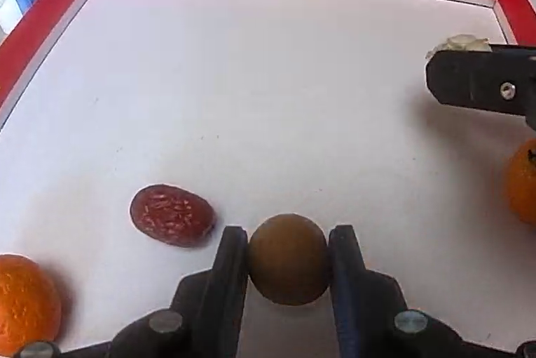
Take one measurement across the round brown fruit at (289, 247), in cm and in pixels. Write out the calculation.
Real size ≈ 2.5 cm
Endpoints: (289, 213), (289, 306)
Apparent size = 306 − 213 = 93 px
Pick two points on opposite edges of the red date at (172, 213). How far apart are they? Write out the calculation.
Real size ≈ 1.9 cm
Endpoints: (162, 243), (182, 189)
Apparent size = √((182 − 162)² + (243 − 189)²) = 58 px
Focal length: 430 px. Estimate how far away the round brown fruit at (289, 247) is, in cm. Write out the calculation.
Distance = focal length × real size ÷ apparent size = 430 × 2.5 ÷ 93 = 11.6 cm
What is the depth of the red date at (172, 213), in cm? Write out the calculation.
Distance = focal length × real size ÷ apparent size = 430 × 1.9 ÷ 58 = 14.1 cm
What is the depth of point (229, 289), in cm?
9.0
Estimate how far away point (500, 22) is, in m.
0.23
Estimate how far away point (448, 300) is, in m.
0.13
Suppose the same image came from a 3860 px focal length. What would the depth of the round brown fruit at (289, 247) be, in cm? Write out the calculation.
Distance = focal length × real size ÷ apparent size = 3860 × 2.5 ÷ 93 = 103.8 cm
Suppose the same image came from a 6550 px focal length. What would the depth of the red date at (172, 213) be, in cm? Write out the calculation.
Distance = focal length × real size ÷ apparent size = 6550 × 1.9 ÷ 58 = 214.6 cm
